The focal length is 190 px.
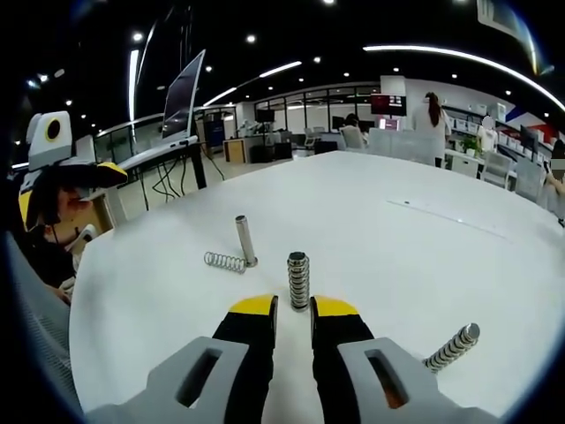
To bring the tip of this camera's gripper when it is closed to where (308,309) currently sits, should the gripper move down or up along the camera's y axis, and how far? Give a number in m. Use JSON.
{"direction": "down", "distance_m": 0.019}

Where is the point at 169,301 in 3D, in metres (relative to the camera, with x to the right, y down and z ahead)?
(-0.124, 0.089, 0.150)

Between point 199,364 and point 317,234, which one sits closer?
point 199,364

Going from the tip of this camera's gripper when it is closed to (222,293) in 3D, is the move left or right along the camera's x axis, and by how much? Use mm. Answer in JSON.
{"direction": "left", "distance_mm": 71}

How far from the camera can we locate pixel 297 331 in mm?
127

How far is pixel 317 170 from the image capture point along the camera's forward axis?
1.967 ft

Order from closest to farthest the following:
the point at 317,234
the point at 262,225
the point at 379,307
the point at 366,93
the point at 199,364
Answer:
the point at 199,364
the point at 379,307
the point at 317,234
the point at 262,225
the point at 366,93

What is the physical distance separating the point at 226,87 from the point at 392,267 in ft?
20.927

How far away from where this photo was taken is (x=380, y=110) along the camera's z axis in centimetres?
258.4

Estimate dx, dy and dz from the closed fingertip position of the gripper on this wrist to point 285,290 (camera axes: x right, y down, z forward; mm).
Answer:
(-8, 9, 44)

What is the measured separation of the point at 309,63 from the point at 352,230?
5.296 m

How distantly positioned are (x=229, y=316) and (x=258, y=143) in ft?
17.457

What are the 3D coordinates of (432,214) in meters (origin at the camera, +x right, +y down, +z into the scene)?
(0.269, -0.003, 0.280)

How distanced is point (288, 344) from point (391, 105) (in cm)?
343.5

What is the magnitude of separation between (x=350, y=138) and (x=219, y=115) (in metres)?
4.620

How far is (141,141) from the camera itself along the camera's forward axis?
4221 mm

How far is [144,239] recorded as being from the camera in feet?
0.853

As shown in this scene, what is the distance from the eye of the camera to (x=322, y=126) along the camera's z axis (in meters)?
5.450

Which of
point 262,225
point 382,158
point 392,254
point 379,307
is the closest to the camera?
point 379,307

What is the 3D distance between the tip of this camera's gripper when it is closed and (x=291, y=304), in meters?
0.030

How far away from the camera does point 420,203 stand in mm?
324

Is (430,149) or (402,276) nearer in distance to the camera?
(402,276)

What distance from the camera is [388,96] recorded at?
2349mm

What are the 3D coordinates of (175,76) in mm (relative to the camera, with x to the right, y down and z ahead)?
(-2839, -3450, 2979)

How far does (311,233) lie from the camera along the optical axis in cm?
25.7

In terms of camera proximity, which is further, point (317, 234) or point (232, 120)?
point (232, 120)

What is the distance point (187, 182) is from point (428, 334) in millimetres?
4445
